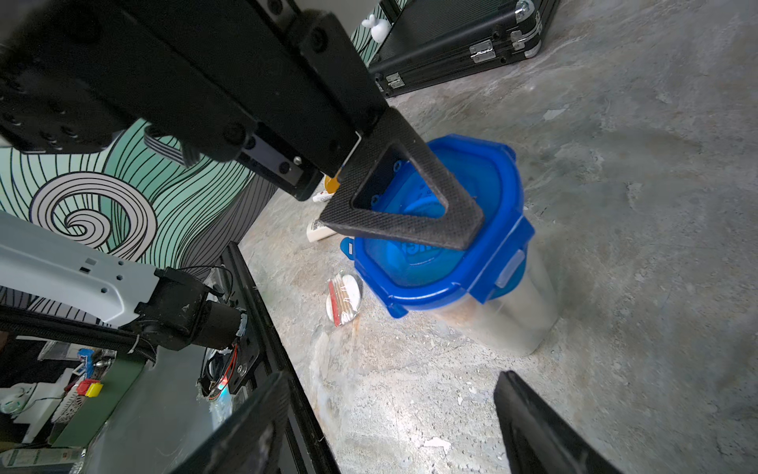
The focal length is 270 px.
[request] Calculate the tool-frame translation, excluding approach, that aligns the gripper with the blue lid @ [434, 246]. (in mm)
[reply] 18 millimetres to the right and 39 millimetres up
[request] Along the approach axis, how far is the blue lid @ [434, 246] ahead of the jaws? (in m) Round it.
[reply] 0.03 metres
